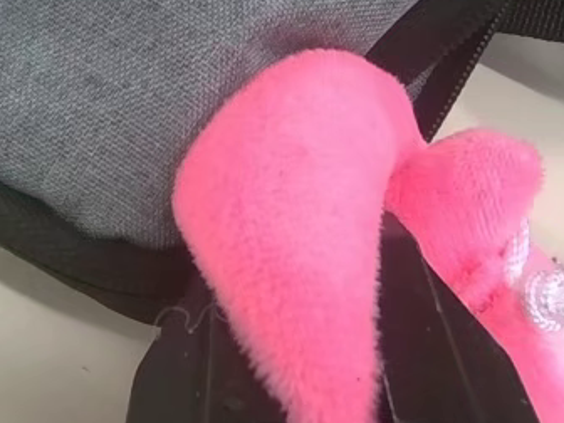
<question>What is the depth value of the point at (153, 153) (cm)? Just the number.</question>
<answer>8.9</answer>
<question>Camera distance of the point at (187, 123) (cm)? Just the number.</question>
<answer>8.7</answer>
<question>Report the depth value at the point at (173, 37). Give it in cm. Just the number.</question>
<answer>8.4</answer>
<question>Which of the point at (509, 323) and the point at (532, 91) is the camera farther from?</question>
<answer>point at (532, 91)</answer>
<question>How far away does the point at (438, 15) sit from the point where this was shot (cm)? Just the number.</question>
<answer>9.9</answer>
